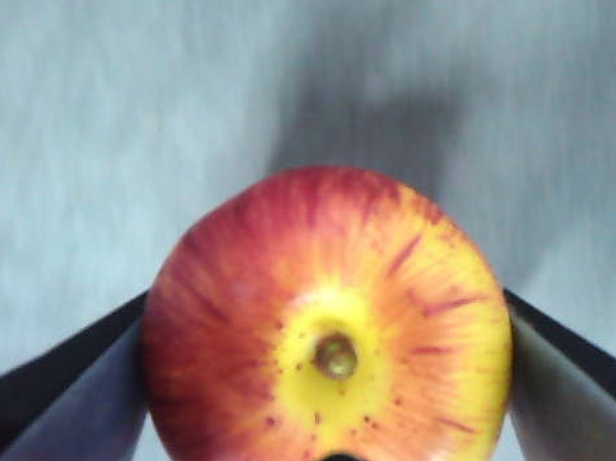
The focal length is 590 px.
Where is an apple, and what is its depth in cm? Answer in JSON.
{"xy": [330, 336], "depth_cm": 9.2}
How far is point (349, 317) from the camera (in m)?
0.093
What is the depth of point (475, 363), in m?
0.096
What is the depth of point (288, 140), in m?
0.162
